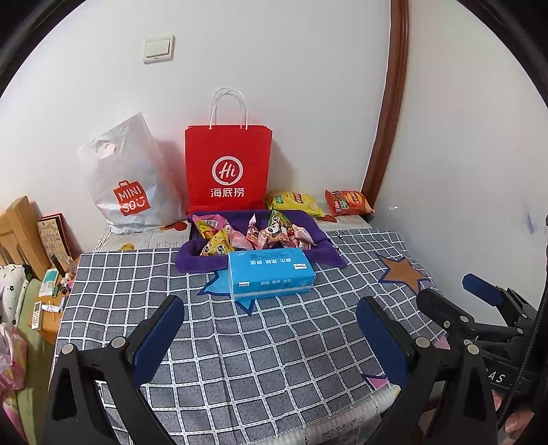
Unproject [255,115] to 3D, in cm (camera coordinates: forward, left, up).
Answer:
(55.1, 4.6, 36.4)

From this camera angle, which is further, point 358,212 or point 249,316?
point 358,212

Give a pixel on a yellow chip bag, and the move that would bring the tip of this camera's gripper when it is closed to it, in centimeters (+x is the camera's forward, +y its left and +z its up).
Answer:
(295,202), offset (54.4, -7.9, 15.0)

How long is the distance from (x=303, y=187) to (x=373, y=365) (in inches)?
24.58

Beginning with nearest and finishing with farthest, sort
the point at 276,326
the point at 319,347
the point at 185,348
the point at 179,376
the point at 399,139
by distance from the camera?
the point at 179,376, the point at 185,348, the point at 319,347, the point at 276,326, the point at 399,139

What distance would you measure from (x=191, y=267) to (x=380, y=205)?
741 mm

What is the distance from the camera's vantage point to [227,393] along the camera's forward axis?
229 mm

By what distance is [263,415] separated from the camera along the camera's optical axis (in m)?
0.209

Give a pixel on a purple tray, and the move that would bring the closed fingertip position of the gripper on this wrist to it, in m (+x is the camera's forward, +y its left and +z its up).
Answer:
(192, 255), offset (0.293, 0.166, -0.002)

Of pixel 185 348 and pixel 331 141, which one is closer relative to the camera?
pixel 185 348

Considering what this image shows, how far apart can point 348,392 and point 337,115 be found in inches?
29.77

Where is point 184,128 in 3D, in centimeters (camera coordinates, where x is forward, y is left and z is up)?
(51.4, 24.9, 31.7)

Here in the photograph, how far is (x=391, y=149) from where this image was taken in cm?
66.4

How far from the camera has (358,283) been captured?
43.8cm

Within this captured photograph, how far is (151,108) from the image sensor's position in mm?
441

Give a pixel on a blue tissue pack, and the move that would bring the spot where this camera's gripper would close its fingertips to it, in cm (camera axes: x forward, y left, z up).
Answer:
(271, 274), offset (23.9, -0.1, -2.9)

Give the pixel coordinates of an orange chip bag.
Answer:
[348, 202]

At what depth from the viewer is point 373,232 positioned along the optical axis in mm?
642

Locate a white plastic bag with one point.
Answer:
[130, 178]

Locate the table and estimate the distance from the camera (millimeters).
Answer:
(240,342), 299 millimeters

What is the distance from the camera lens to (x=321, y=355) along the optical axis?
0.296 m

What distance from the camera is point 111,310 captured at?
0.298 meters

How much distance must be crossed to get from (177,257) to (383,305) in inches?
17.61
